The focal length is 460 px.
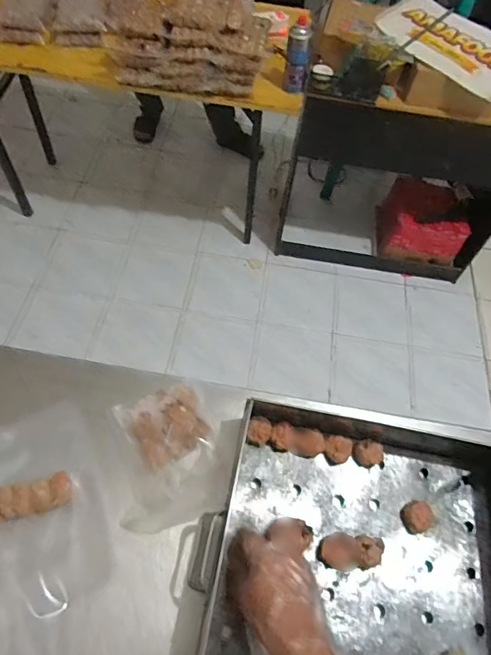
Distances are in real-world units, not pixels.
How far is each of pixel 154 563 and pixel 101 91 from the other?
2320 mm

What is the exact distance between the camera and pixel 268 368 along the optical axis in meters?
1.77

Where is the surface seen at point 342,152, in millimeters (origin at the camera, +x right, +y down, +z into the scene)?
(452, -815, 2144)

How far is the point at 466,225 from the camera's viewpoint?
1.83m

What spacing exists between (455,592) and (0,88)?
203.1 centimetres

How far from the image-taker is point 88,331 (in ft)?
5.67

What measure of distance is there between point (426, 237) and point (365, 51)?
839 millimetres

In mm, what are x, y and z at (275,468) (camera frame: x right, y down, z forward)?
(45, 216, 703)

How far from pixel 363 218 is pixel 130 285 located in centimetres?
115.6

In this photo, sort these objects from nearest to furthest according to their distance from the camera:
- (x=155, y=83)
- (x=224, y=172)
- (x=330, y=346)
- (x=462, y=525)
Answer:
(x=462, y=525) < (x=155, y=83) < (x=330, y=346) < (x=224, y=172)

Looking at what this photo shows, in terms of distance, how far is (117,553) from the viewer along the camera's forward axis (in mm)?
657

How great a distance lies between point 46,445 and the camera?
731 mm

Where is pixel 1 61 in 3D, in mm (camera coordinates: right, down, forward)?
(-843, -919, 1588)

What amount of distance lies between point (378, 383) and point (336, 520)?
3.580 ft

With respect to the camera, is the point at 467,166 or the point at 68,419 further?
the point at 467,166

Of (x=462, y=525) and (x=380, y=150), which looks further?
(x=380, y=150)

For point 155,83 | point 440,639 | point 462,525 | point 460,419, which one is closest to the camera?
point 440,639

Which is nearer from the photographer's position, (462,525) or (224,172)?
(462,525)

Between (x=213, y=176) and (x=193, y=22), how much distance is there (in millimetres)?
1198

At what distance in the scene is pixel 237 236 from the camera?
2.09m

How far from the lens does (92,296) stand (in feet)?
6.05

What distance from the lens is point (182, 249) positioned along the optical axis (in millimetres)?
1975

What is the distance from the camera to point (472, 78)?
1.28m
